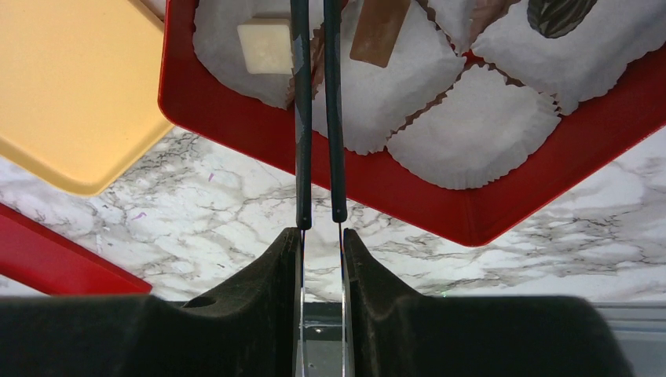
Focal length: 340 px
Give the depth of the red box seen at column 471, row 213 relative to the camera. 22.5 centimeters
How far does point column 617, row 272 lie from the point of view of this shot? 31.1 centimeters
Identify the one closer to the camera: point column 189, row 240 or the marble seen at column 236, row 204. the marble seen at column 236, row 204
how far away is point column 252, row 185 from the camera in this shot 29.3 centimeters
